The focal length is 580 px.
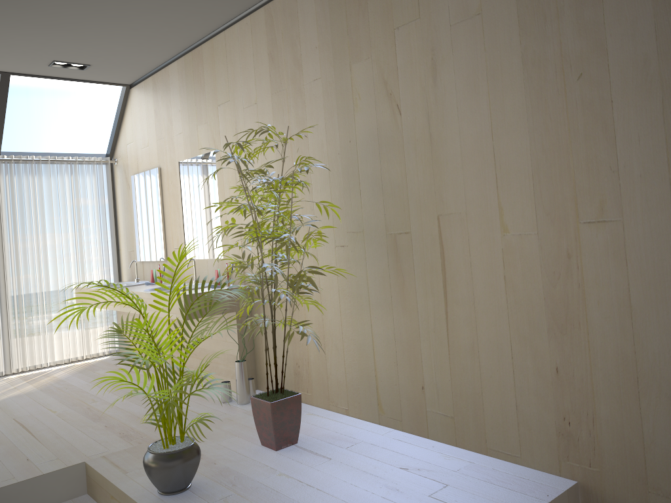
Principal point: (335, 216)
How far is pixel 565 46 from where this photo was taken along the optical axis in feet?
7.84

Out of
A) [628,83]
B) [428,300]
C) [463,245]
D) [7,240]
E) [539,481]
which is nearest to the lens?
[628,83]

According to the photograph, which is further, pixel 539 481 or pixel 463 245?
pixel 463 245

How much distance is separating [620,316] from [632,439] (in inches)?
18.9

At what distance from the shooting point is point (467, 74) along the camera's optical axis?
2.76m

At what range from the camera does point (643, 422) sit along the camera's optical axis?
223cm

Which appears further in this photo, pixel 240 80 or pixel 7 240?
pixel 7 240

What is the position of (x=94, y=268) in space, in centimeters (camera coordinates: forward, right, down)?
(603, -250, 54)

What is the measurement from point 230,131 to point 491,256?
2439mm

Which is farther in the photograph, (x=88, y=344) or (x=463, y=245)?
(x=88, y=344)

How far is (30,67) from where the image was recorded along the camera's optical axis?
16.5 feet

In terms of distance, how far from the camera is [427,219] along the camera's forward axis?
2990 millimetres

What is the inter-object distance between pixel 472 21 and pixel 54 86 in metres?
15.0

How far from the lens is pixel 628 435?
7.45ft

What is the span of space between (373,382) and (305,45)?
2111 millimetres

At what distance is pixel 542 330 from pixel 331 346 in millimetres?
1466

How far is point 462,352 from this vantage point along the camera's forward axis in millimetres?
2858

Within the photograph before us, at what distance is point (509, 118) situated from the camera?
8.54 ft

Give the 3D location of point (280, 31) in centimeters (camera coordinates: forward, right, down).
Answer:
(388, -37, -124)

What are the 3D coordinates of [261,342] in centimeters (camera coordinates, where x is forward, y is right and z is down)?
(424, -54, 92)

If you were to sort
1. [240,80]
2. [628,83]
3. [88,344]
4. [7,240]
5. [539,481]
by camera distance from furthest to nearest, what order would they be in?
1. [88,344]
2. [7,240]
3. [240,80]
4. [539,481]
5. [628,83]

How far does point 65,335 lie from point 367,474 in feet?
13.8

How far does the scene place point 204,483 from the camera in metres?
2.72
